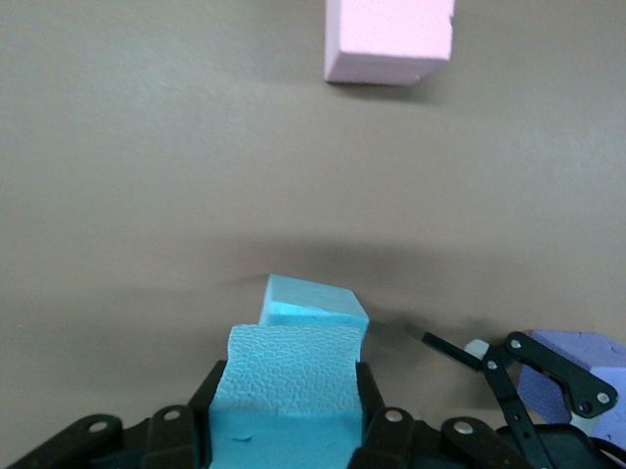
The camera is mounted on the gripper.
Q: Which is further off, the blue block at (293, 376) or the spot at (184, 55)?
A: The spot at (184, 55).
Q: Kindly provide the distance between the blue block at (293, 376) and the spot at (258, 453). Use centimetres. Roughly is fine.
A: 3 cm.
Q: Compare the spot at (258, 453) with the spot at (537, 344): which one is closer to the camera?
A: The spot at (258, 453).
Q: How far into the scene is the spot at (190, 73), counting from the camera? Use centimetres. Roughly is fine.
A: 25 cm.
Q: Tell me: the spot at (333, 437) or the spot at (472, 164), which is nearer the camera?
A: The spot at (333, 437).
Q: Report the depth value at the spot at (254, 328). Use centimetres. Roughly is fine.
A: 17 cm.
Q: If you stretched a string from the spot at (472, 164) straight to the spot at (190, 73), how long would it be? Use centimetres. Roughly is fine.
A: 21 cm.
Q: How far apart, point to point, are the spot at (333, 437) and the spot at (184, 55)? Use centimetres. Roughly is fine.
A: 24 cm.
